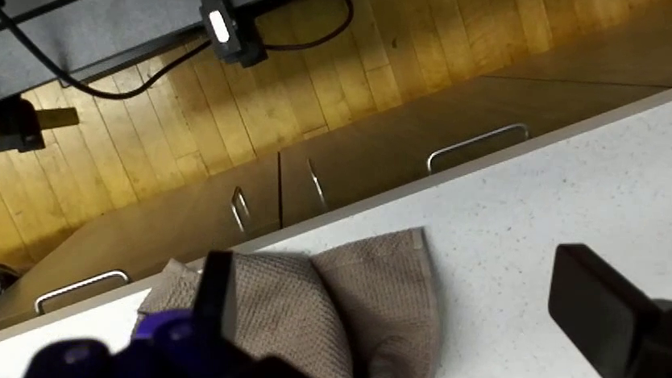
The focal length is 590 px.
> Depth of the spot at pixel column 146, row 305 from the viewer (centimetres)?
It's about 46.5 cm away.
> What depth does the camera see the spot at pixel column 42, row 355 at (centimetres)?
About 10.3 cm.
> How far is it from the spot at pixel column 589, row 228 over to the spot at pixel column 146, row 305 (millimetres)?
Approximately 368 mm.
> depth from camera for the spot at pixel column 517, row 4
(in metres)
That's 1.367 m.
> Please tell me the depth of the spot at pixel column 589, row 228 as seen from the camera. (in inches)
Estimated at 19.9 in.
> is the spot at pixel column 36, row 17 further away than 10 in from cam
yes
